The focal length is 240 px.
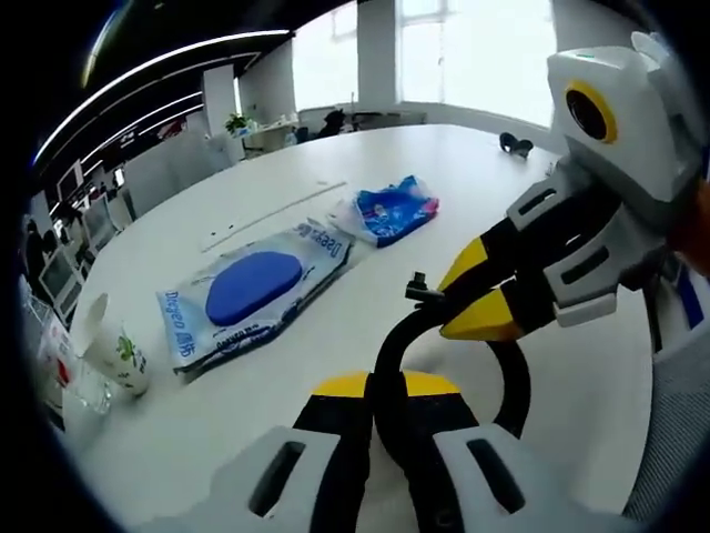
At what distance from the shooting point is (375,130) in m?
1.067

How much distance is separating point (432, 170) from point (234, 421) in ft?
1.808

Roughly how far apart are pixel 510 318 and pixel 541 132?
226.8 centimetres

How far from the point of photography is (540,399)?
0.125 metres

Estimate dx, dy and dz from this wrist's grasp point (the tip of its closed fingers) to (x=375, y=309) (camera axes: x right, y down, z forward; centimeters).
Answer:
(0.1, -2.0, 7.5)

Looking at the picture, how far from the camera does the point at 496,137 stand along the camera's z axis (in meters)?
1.183

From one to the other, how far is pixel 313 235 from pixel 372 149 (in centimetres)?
53.7

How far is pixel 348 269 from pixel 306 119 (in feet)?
9.215

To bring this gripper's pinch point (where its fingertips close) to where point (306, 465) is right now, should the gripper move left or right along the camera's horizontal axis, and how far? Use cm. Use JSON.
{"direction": "left", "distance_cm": 1.6}

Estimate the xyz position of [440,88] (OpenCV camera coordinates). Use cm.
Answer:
(65.7, -193.4, 182.1)

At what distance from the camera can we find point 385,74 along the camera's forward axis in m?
2.018

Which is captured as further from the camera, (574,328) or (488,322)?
(574,328)

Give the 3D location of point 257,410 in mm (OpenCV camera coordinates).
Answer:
(-85, 96, 130)

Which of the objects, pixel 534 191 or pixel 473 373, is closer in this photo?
pixel 534 191

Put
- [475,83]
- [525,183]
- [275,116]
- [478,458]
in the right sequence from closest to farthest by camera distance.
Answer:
1. [478,458]
2. [525,183]
3. [475,83]
4. [275,116]

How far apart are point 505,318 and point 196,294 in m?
0.266

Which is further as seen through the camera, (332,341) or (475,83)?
(475,83)

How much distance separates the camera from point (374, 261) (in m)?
0.248

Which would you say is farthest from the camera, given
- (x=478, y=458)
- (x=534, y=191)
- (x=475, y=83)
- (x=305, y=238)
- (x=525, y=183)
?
(x=475, y=83)

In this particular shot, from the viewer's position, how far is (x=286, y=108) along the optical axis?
3.411 metres

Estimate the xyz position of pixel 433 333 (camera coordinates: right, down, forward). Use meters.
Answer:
(0.044, 0.047, 0.179)

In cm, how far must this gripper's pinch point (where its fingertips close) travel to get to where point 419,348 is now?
5.7

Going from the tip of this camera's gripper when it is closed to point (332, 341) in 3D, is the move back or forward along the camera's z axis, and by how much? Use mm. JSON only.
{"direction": "forward", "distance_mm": 51}

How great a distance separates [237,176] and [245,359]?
25.31 inches

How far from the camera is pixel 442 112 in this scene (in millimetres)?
1947

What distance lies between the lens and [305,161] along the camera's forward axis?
59.5 centimetres

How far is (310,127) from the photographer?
2.194 metres
